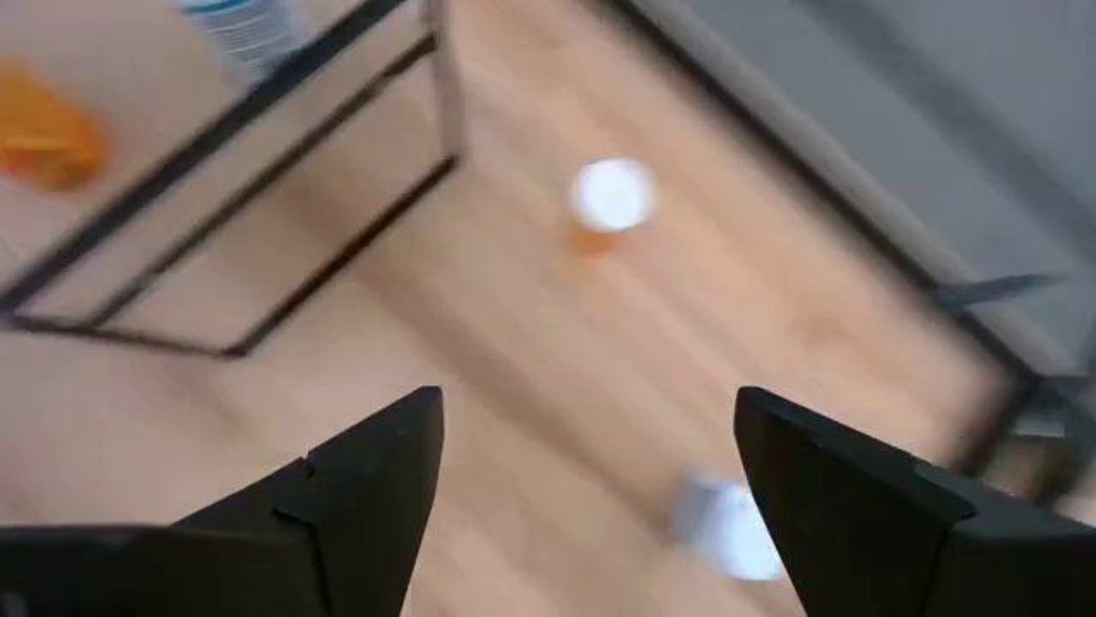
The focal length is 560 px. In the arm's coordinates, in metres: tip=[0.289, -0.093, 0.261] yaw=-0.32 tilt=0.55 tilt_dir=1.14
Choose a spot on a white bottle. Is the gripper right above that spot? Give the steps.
White bottle: at (252, 26)
Going straight down, the gripper lands at: (533, 413)
Offset right in the image ≈ -0.110 m
Offset up in the image ≈ 0.134 m
Image right, in the arm's axes = (cos(yaw), sin(yaw)) = (cos(-0.32), sin(-0.32)) = (0.949, -0.315)
Image up, in the arm's axes = (-sin(yaw), cos(yaw)) = (0.315, 0.949)
Move = offset right · image right + offset up · image up = -0.110 · (0.949, -0.315) + 0.134 · (0.315, 0.949) = (-0.062, 0.162) m
Goal = tip + move = (0.289, -0.093) + (-0.062, 0.162) = (0.227, 0.069) m
Length of the move = √((-0.062)² + 0.162²) = 0.173 m
Lined up (within 0.02 m)? 0.173 ≥ 0.02, so no
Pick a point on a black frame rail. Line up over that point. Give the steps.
Black frame rail: at (89, 328)
Going straight down, the gripper lands at: (533, 413)
Offset right in the image ≈ -0.183 m
Offset up in the image ≈ 0.032 m
Image right, in the arm's axes = (cos(yaw), sin(yaw)) = (cos(-0.32), sin(-0.32)) = (0.949, -0.315)
Image up, in the arm's axes = (-sin(yaw), cos(yaw)) = (0.315, 0.949)
Move = offset right · image right + offset up · image up = -0.183 · (0.949, -0.315) + 0.032 · (0.315, 0.949) = (-0.164, 0.088) m
Goal = tip + move = (0.289, -0.093) + (-0.164, 0.088) = (0.125, -0.005) m
Length of the move = √((-0.164)² + 0.088²) = 0.186 m
Already lined up (within 0.02 m)? 0.186 ≥ 0.02, so no
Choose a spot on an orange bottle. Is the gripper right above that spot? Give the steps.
Orange bottle: at (52, 137)
Going straight down, the gripper lands at: (533, 413)
Offset right in the image ≈ -0.188 m
Offset up in the image ≈ 0.099 m
Image right, in the arm's axes = (cos(yaw), sin(yaw)) = (cos(-0.32), sin(-0.32)) = (0.949, -0.315)
Image up, in the arm's axes = (-sin(yaw), cos(yaw)) = (0.315, 0.949)
Move = offset right · image right + offset up · image up = -0.188 · (0.949, -0.315) + 0.099 · (0.315, 0.949) = (-0.147, 0.153) m
Goal = tip + move = (0.289, -0.093) + (-0.147, 0.153) = (0.142, 0.060) m
Length of the move = √((-0.147)² + 0.153²) = 0.212 m
Lined up (within 0.02 m)? 0.212 ≥ 0.02, so no
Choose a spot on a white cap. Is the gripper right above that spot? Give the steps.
White cap: at (610, 191)
Going straight down, the gripper lands at: (533, 413)
Offset right in the image ≈ 0.043 m
Offset up in the image ≈ 0.131 m
Image right, in the arm's axes = (cos(yaw), sin(yaw)) = (cos(-0.32), sin(-0.32)) = (0.949, -0.315)
Image up, in the arm's axes = (-sin(yaw), cos(yaw)) = (0.315, 0.949)
Move = offset right · image right + offset up · image up = 0.043 · (0.949, -0.315) + 0.131 · (0.315, 0.949) = (0.082, 0.111) m
Goal = tip + move = (0.289, -0.093) + (0.082, 0.111) = (0.371, 0.018) m
Length of the move = √(0.082² + 0.111²) = 0.138 m
Lined up (within 0.02 m)? 0.138 ≥ 0.02, so no
